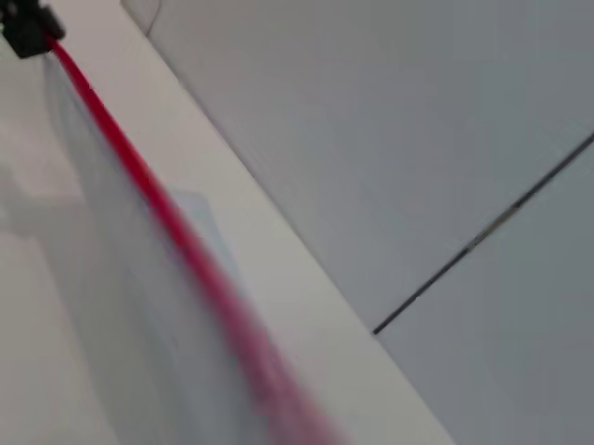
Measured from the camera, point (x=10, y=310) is 317 millimeters away.
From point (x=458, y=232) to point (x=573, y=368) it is 114 millimeters.
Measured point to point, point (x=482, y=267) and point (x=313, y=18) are 228 millimeters apart.
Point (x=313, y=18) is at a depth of 438 millimeters.
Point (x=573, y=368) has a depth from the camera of 366 millimeters.
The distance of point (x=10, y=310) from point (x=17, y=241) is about 50 millimeters.
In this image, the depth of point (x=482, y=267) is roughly 394 millimeters.
